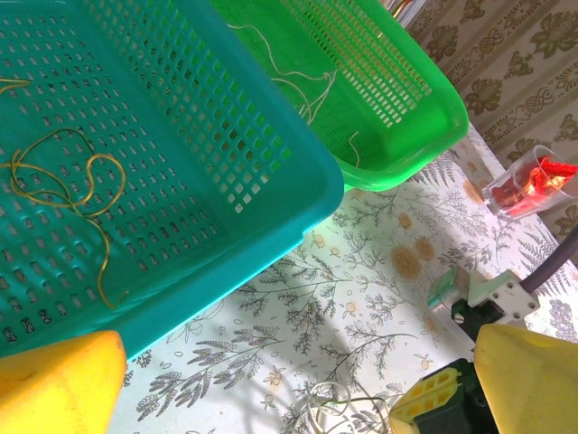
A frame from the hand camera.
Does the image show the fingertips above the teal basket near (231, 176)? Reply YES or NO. NO.
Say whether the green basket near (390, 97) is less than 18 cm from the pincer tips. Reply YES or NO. NO
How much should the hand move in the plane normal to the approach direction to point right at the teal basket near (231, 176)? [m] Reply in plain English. The sideways and vertical offset from the gripper's axis to the teal basket near (231, 176) is 0.052 m to the left and 0.023 m down.
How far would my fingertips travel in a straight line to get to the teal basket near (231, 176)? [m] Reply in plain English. Distance from the claw tips to the teal basket near (231, 176) is estimated at 0.210 m.
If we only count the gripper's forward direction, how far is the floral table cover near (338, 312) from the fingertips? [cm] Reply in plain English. For the fingertips to be even with the floral table cover near (338, 312), the arm must advance 17.2 cm.
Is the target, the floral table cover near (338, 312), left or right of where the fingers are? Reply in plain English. In this image, the floral table cover near (338, 312) sits on the gripper's right.
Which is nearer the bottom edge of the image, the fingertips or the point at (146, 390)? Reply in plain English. The point at (146, 390) is nearer the bottom of the image than the fingertips.
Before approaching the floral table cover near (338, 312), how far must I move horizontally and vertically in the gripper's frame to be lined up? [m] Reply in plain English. In the tool frame, pointing the fingers straight at the floral table cover near (338, 312) calls for a shift of 0.038 m to the right and 0.137 m down.
